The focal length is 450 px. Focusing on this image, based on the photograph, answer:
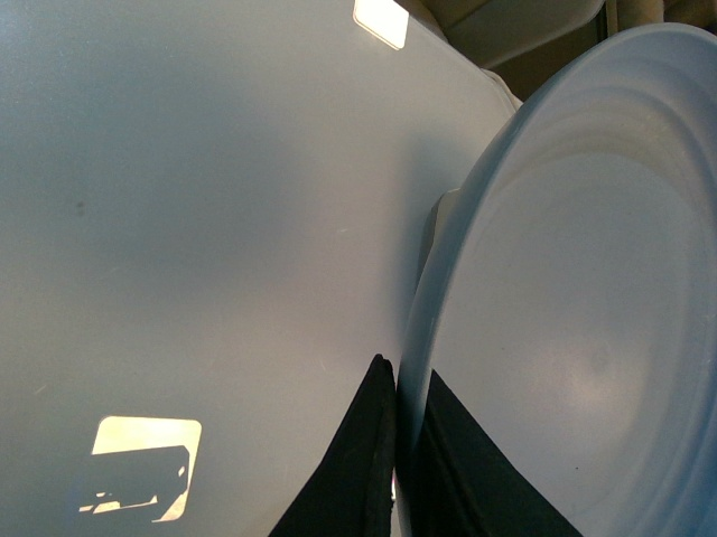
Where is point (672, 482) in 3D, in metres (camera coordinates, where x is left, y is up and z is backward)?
(-0.128, -0.085, -0.181)

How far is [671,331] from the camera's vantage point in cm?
17.4

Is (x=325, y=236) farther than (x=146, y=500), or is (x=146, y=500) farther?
(x=325, y=236)

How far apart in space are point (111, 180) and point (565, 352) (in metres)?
0.336

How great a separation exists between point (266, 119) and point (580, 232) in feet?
1.172

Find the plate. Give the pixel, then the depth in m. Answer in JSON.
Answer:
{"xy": [583, 335], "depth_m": 0.146}

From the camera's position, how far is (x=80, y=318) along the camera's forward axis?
31.5 centimetres

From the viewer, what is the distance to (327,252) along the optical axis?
45.5cm

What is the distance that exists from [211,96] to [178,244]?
0.139 meters

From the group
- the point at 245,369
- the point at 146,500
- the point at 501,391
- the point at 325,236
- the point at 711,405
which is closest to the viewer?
the point at 501,391

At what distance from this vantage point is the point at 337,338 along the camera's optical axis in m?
0.450

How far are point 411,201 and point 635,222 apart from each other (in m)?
0.389

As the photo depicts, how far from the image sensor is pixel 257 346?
0.397 meters

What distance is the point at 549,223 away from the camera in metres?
0.132

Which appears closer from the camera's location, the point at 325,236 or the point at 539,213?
the point at 539,213

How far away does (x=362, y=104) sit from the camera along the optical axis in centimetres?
50.7

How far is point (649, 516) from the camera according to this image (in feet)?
0.571

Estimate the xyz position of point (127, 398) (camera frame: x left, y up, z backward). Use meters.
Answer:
(0.171, -0.092, -0.328)
